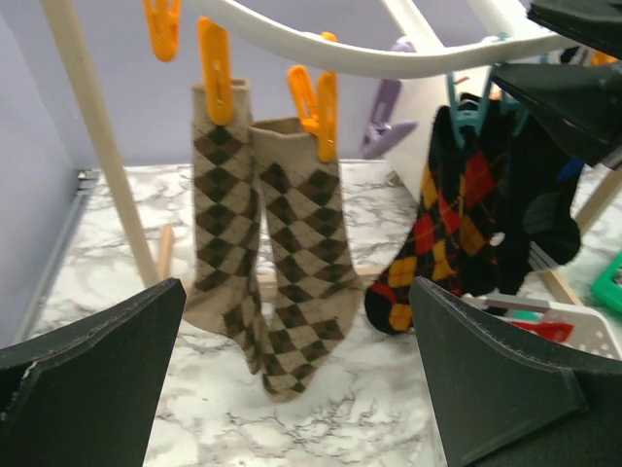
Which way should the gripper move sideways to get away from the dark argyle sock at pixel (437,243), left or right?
Left
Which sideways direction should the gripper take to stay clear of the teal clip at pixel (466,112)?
Left
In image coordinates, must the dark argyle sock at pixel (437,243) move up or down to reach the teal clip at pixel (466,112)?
Up
